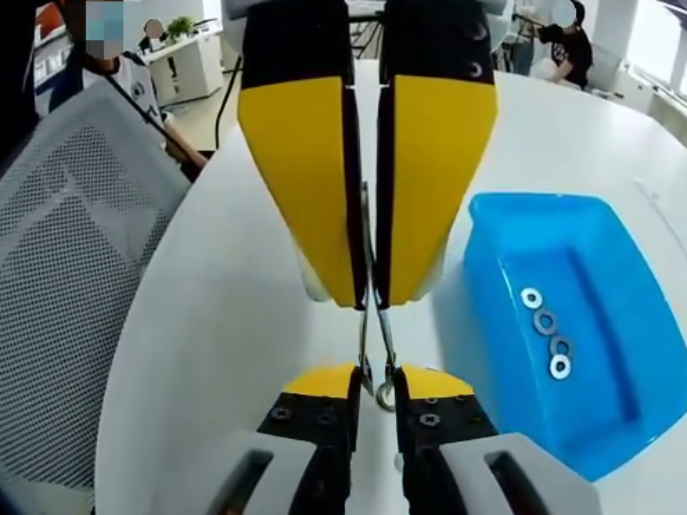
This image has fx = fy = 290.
Less than 5 in between the lens and the point at x=424, y=241? Yes or no?
Answer:
yes
Less than 4 in between the lens and the point at x=543, y=270? Yes or no?
Answer:
no
Less than 2 in between the lens and the point at x=485, y=357? Yes or no?
Answer:
no
Less than 2.5 in between the lens and the point at x=486, y=302? Yes or no?
Answer:
no
Less than 2.7 in between the lens and the point at x=428, y=169? Yes or no?
Answer:
yes
Less than 24 in between the lens and the point at x=211, y=179? Yes or no?
Answer:
yes
For this image, determine the depth of the point at x=605, y=68. In inches, please. Digits only.
Answer:
42.9
